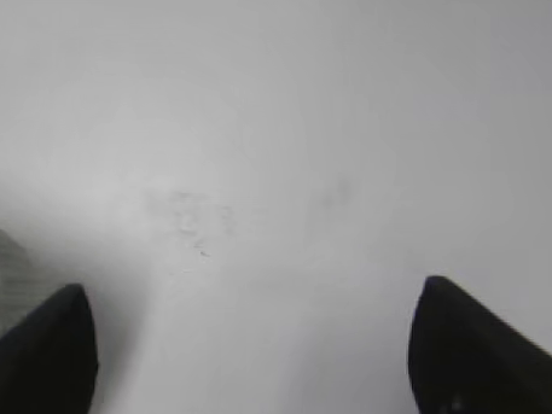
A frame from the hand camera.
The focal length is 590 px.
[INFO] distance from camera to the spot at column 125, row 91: 428 millimetres
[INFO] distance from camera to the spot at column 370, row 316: 418 millimetres
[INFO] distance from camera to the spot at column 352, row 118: 434 millimetres
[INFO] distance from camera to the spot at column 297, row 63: 437 millimetres
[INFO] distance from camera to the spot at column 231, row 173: 425 millimetres
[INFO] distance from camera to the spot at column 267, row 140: 429 millimetres
